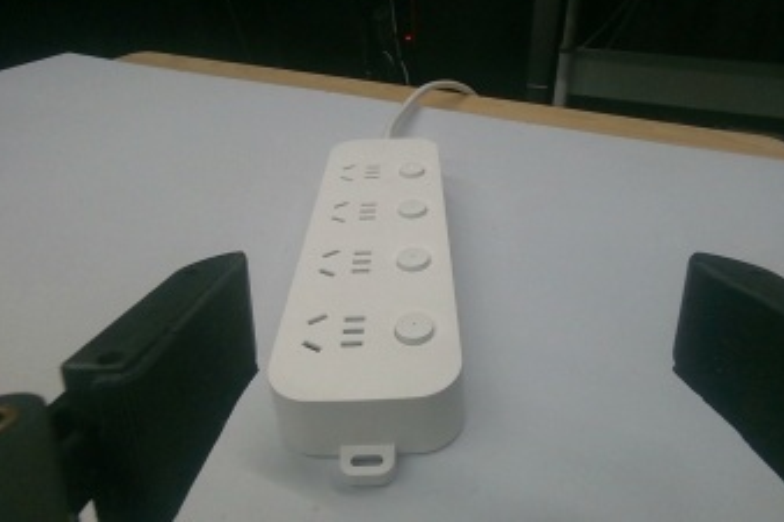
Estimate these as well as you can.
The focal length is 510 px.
1. need width of the white power strip seen at (x=365, y=370)
A rough figure will do. Tell me briefly.
Something like 7 cm.
2. I'd like the distance from the camera to the white power strip seen at (x=365, y=370). A rough figure will do. Tell me briefly.
Maybe 17 cm.
